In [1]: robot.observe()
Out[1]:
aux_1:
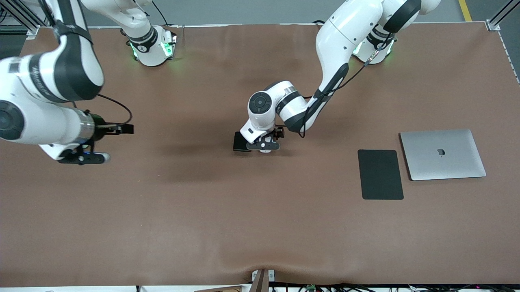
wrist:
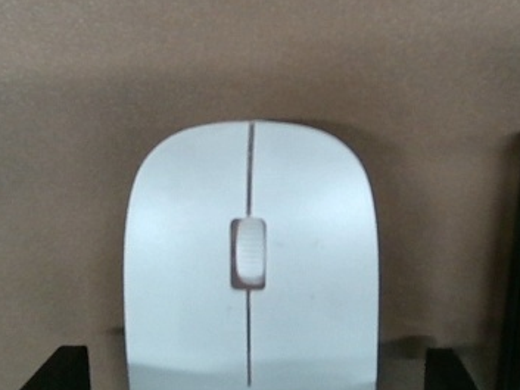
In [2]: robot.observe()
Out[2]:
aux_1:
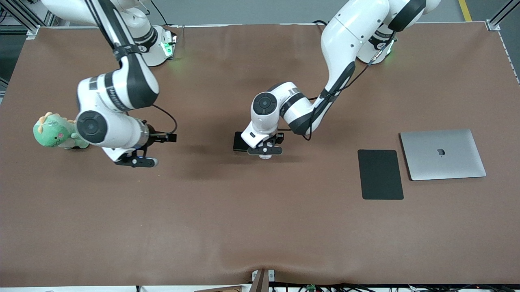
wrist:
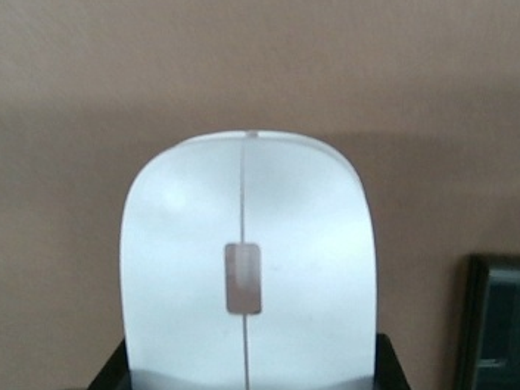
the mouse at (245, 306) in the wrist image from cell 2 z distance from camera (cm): 12.7
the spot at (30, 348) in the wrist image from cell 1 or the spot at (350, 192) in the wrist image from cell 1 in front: spot at (350, 192) in the wrist image from cell 1
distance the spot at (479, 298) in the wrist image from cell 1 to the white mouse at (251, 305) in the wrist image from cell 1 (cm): 6.0
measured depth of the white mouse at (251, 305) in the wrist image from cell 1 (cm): 12.3
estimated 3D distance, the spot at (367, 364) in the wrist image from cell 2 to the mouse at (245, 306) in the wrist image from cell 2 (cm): 3.1
